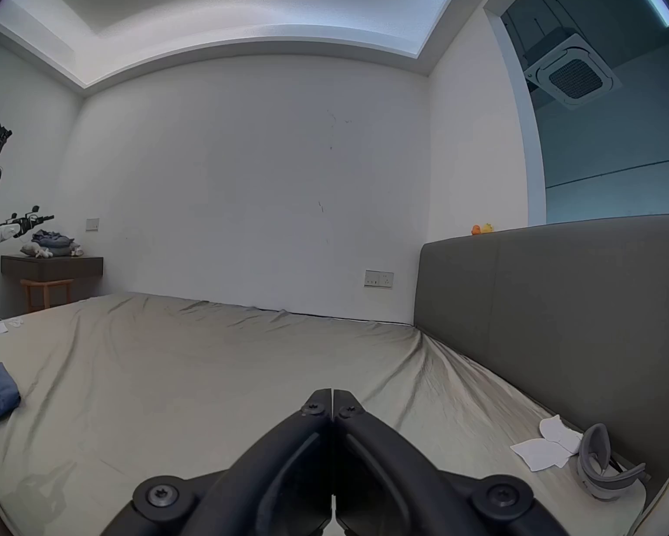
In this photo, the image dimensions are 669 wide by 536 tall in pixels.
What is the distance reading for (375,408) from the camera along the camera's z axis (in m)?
0.501

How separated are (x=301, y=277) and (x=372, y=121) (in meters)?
1.122

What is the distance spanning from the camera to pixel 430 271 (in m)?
1.303

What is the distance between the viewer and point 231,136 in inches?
54.85

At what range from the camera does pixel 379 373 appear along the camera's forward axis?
697 mm

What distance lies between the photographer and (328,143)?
1446mm

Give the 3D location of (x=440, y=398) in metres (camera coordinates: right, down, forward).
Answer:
(0.279, 0.336, 0.548)

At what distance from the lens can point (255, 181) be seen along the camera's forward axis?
1418 mm

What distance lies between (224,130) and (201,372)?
1496 mm

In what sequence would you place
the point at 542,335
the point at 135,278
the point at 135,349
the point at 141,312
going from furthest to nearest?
1. the point at 135,278
2. the point at 141,312
3. the point at 135,349
4. the point at 542,335

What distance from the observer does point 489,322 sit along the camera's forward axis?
29.63 inches

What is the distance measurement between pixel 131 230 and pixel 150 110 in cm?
96.9

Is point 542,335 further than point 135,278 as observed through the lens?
No

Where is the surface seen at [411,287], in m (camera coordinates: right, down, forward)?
(0.487, 0.119, 1.507)

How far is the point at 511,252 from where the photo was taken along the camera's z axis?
2.228ft

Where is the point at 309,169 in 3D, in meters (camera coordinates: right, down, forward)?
(-0.152, -0.604, 1.442)

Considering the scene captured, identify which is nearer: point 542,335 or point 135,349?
point 542,335

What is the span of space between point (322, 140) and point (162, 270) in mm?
1330

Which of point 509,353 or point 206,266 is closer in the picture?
point 509,353

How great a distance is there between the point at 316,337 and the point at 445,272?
688mm

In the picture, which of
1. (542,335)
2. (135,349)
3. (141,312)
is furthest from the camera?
(141,312)

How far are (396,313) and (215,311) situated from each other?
1068 mm

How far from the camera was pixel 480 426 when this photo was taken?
1.349 ft
